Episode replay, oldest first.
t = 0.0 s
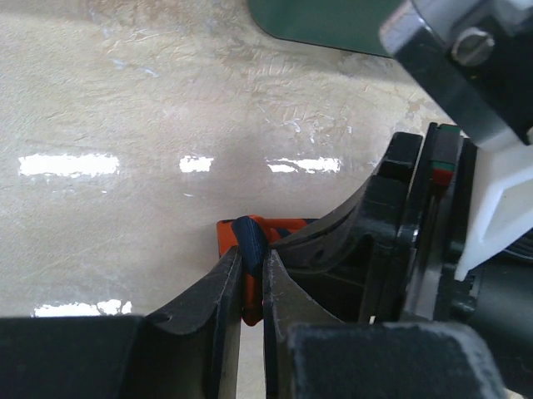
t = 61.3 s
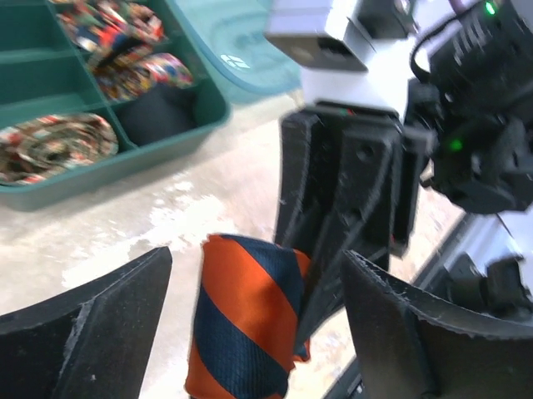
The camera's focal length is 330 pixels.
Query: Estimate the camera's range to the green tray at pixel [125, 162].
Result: 30.9 cm
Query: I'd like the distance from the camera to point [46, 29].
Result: 34.1 cm
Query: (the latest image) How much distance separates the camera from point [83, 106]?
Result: 36.2 cm
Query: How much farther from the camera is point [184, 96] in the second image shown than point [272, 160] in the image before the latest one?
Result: 15.4 cm
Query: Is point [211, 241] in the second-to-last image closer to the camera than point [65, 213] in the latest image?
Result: yes
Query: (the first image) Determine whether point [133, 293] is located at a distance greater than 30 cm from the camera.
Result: no
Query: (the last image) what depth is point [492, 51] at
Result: 16.7 cm
